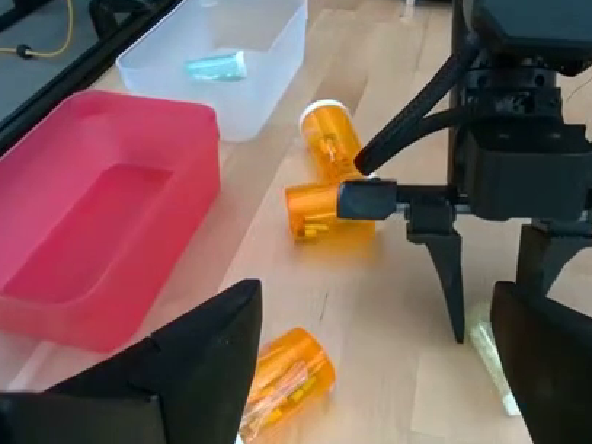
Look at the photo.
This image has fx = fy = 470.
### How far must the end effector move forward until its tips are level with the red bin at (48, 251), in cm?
22.7 centimeters

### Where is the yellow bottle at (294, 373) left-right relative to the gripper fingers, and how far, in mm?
Left 31 millimeters

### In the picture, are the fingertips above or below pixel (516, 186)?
Below

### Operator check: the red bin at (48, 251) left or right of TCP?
Left

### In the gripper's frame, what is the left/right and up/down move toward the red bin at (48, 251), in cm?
Left 22.4 centimeters and down 8.0 centimeters

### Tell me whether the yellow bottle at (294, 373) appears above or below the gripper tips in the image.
Below

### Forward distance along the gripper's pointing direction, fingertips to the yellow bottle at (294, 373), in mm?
117 millimeters

